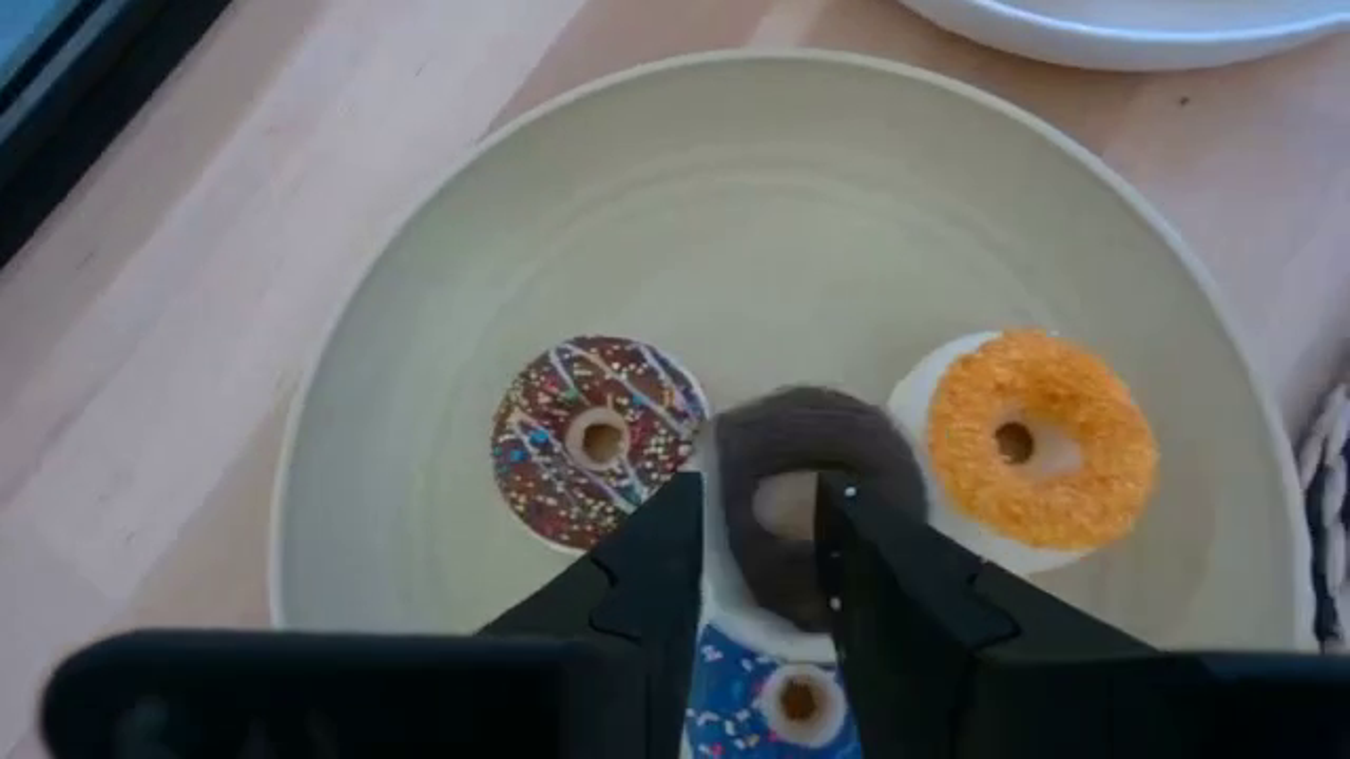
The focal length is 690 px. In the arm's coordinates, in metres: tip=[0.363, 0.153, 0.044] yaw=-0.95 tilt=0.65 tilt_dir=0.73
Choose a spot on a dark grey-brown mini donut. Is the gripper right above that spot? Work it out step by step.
Dark grey-brown mini donut: pixel (813, 448)
Spot straight below the gripper: (744, 507)
Error right in the picture: about 0.013 m
Error up in the picture: about 0.011 m
Picture right, in the arm's axes = (cos(yaw), sin(yaw)) = (cos(-0.95), sin(-0.95)) = (0.582, -0.813)
Picture up, in the arm's axes = (-sin(yaw), cos(yaw)) = (0.813, 0.582)
Move = error right * picture right + error up * picture up = 0.013 * (0.582, -0.813) + 0.011 * (0.813, 0.582) = (0.017, -0.004) m
Target = tip + move = (0.363, 0.153) + (0.017, -0.004) = (0.380, 0.149) m
Length of the move = sqrt(0.017^2 + (-0.004)^2) = 0.017 m
Lined up (within 0.02 m)? 0.017 < 0.02, so yes
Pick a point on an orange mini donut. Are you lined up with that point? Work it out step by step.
Orange mini donut: pixel (1038, 439)
Spot straight below the gripper: (744, 507)
Error right in the picture: about 0.057 m
Error up in the picture: about 0.014 m
Picture right, in the arm's axes = (cos(yaw), sin(yaw)) = (cos(-0.95), sin(-0.95)) = (0.582, -0.813)
Picture up, in the arm's axes = (-sin(yaw), cos(yaw)) = (0.813, 0.582)
Move = error right * picture right + error up * picture up = 0.057 * (0.582, -0.813) + 0.014 * (0.813, 0.582) = (0.045, -0.038) m
Target = tip + move = (0.363, 0.153) + (0.045, -0.038) = (0.408, 0.115) m
Length of the move = sqrt(0.045^2 + (-0.038)^2) = 0.059 m
Lined up (within 0.02 m)? 0.059 >= 0.02, so no
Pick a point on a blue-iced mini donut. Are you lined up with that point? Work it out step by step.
Blue-iced mini donut: pixel (779, 692)
Spot straight below the gripper: (744, 507)
Error right in the picture: about 0.006 m
Error up in the picture: about -0.030 m
Picture right, in the arm's axes = (cos(yaw), sin(yaw)) = (cos(-0.95), sin(-0.95)) = (0.582, -0.813)
Picture up, in the arm's axes = (-sin(yaw), cos(yaw)) = (0.813, 0.582)
Move = error right * picture right + error up * picture up = 0.006 * (0.582, -0.813) + (-0.030) * (0.813, 0.582) = (-0.021, -0.022) m
Target = tip + move = (0.363, 0.153) + (-0.021, -0.022) = (0.342, 0.131) m
Length of the move = sqrt((-0.021)^2 + (-0.022)^2) = 0.030 m
Lined up (within 0.02 m)? 0.030 >= 0.02, so no
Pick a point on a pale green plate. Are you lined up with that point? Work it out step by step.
Pale green plate: pixel (422, 275)
Spot straight below the gripper: (744, 507)
Error right in the picture: about -0.070 m
Error up in the picture: about 0.055 m
Picture right, in the arm's axes = (cos(yaw), sin(yaw)) = (cos(-0.95), sin(-0.95)) = (0.582, -0.813)
Picture up, in the arm's axes = (-sin(yaw), cos(yaw)) = (0.813, 0.582)
Move = error right * picture right + error up * picture up = -0.070 * (0.582, -0.813) + 0.055 * (0.813, 0.582) = (0.004, 0.089) m
Target = tip + move = (0.363, 0.153) + (0.004, 0.089) = (0.367, 0.242) m
Length of the move = sqrt(0.004^2 + 0.089^2) = 0.089 m
Lined up (within 0.02 m)? 0.089 >= 0.02, so no
